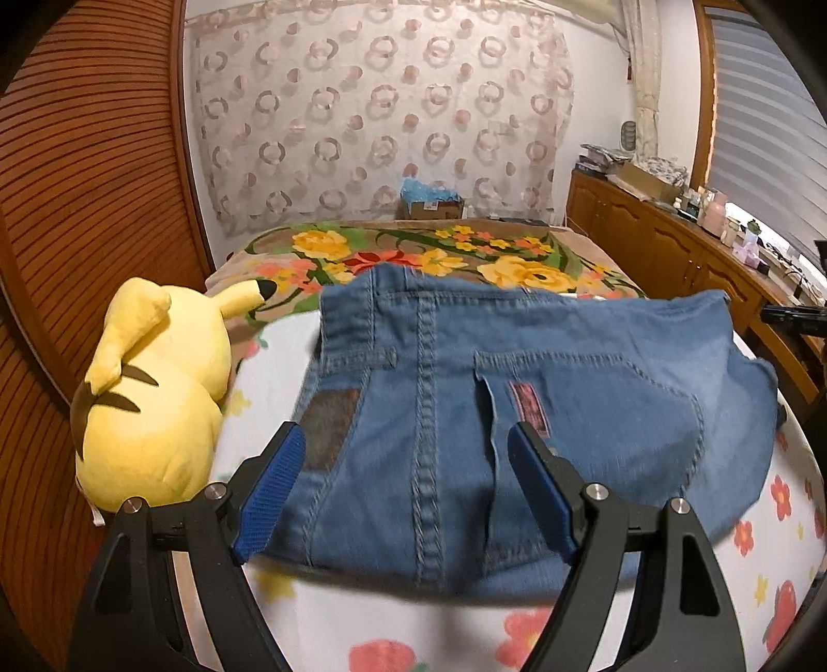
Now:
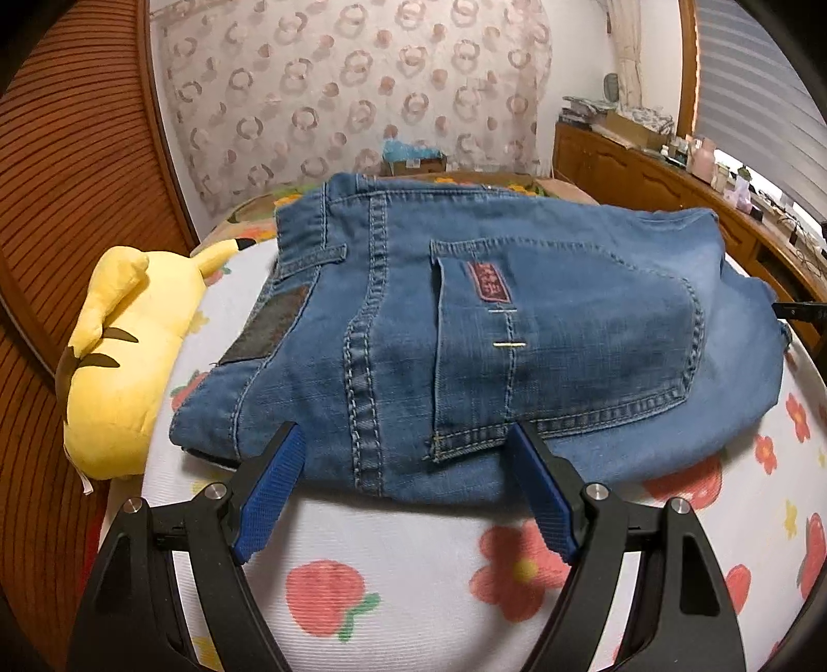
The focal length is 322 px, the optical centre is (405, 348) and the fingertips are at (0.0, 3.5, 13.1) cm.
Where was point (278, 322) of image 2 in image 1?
[333, 430]
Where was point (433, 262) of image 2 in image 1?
[479, 379]
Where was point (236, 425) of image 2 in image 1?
[309, 542]
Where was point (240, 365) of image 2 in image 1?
[303, 477]
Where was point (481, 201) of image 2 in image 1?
[522, 307]
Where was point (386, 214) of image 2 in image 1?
[435, 320]
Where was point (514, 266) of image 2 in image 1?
[551, 391]
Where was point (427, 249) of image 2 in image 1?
[471, 361]
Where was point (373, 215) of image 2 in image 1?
[422, 319]
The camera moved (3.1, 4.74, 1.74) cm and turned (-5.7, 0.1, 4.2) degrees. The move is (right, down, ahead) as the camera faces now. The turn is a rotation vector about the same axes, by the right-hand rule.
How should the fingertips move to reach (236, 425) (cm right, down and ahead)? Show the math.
Same point in image 1: (309, 542)
Lens distortion: too large to triangulate
Depth ≈ 11.8 cm
Right of the camera ≈ -7.0 cm
Down from the camera ≈ 3.2 cm
From the fingertips = (right, down, depth) - fingertips = (-7.0, 3.2, 11.8) - (0.0, 3.5, 13.1) = (-7.0, -0.3, -1.3) cm
Between the fingers? no
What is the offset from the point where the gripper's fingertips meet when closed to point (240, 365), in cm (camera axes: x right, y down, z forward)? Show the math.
Same point in image 1: (303, 477)
Lens distortion: too large to triangulate
Depth ≈ 14.1 cm
Right of the camera ≈ -8.0 cm
Down from the camera ≈ 0.8 cm
From the fingertips = (right, down, depth) - fingertips = (-8.0, 0.8, 14.1) - (0.0, 3.5, 13.1) = (-8.0, -2.7, 1.0) cm
Between the fingers? no
